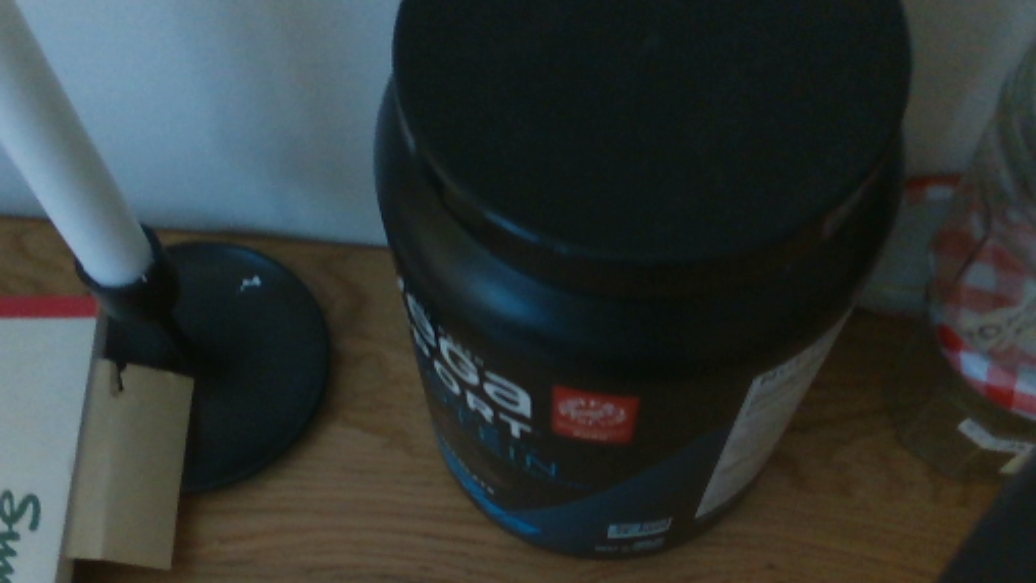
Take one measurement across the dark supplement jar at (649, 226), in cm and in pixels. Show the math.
True span ≈ 10.9 cm
Endpoints: (386, 226), (888, 226)
Span in pixels = 888 − 386 = 502 px
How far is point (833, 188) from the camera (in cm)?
23.1
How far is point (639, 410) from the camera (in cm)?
29.0
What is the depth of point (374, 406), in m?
0.482
